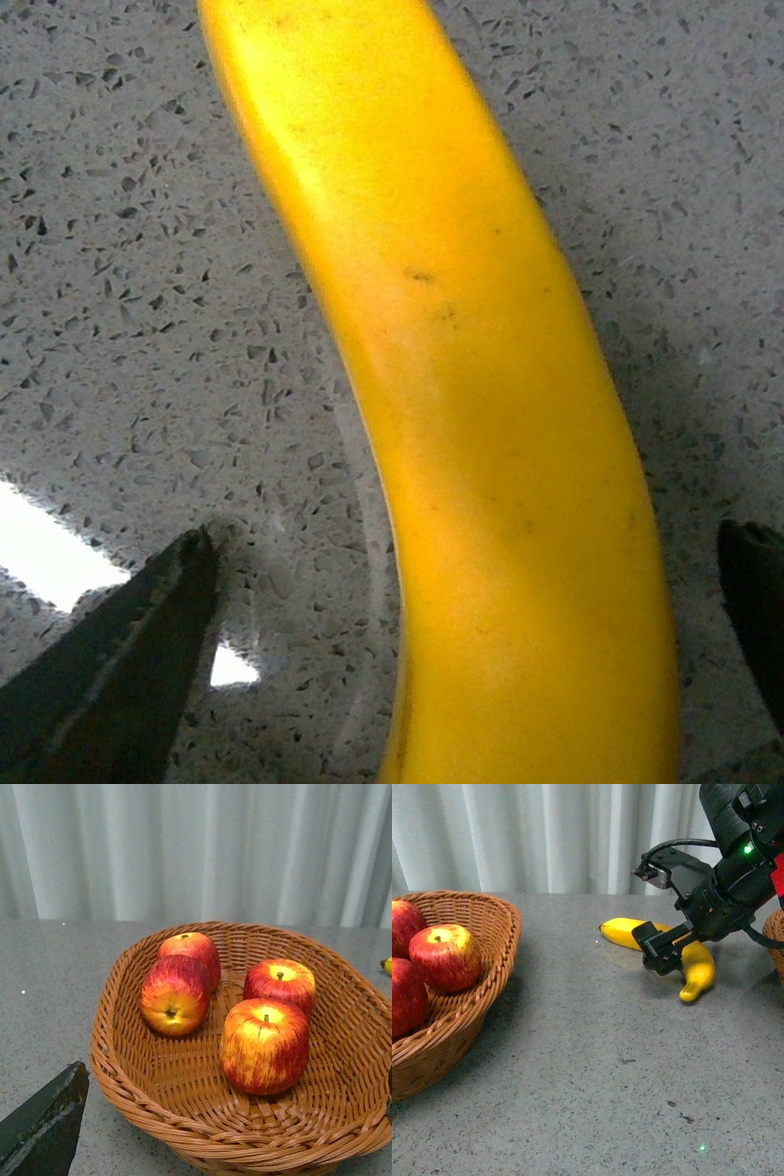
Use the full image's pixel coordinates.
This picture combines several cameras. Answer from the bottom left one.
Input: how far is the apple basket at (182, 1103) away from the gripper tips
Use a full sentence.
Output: From the fingertips, the distance to the apple basket at (182, 1103) comes to 17.7 cm.
